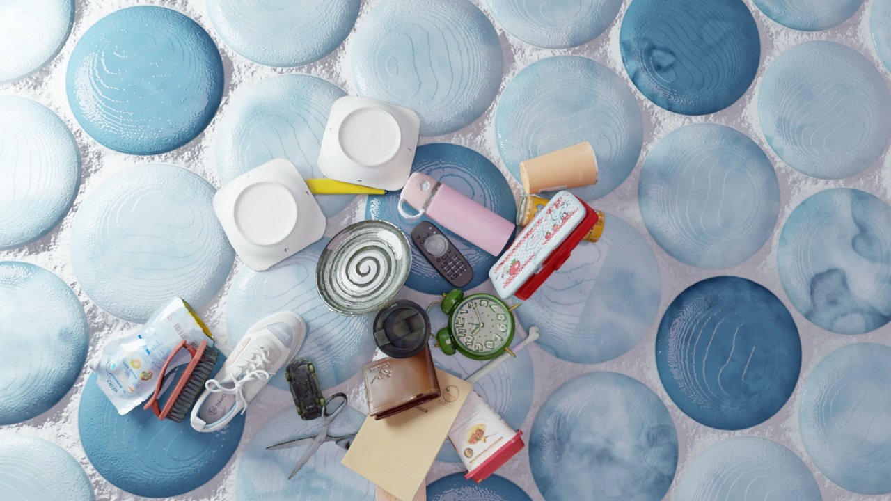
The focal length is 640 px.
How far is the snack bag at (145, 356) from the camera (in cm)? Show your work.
Opposite edges: (101, 390), (199, 317)
True size across the view ≈ 20.2 cm
Apparent size = √((199 - 101)² + (390 - 317)²) = 122 px
Distance from the camera = focal length · true size / apparent size = 640 · 20.2 / 122 = 106.0 cm
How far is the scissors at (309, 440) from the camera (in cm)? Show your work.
Opposite edges: (266, 449), (345, 394)
True size across the view ≈ 16.0 cm
Apparent size = √((345 - 266)² + (449 - 394)²) = 96 px
Distance from the camera = focal length · true size / apparent size = 640 · 16.0 / 96 = 106.7 cm
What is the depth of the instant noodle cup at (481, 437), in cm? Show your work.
Opposite edges: (467, 397), (523, 447)
True size across the view ≈ 12.4 cm
Apparent size = √((523 - 467)² + (447 - 397)²) = 75 px
Distance from the camera = focal length · true size / apparent size = 640 · 12.4 / 75 = 105.8 cm
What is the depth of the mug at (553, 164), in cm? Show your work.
Opposite edges: (520, 175), (596, 161)
True size across the view ≈ 13.7 cm
Apparent size = √((596 - 520)² + (175 - 161)²) = 77 px
Distance from the camera = focal length · true size / apparent size = 640 · 13.7 / 77 = 113.9 cm
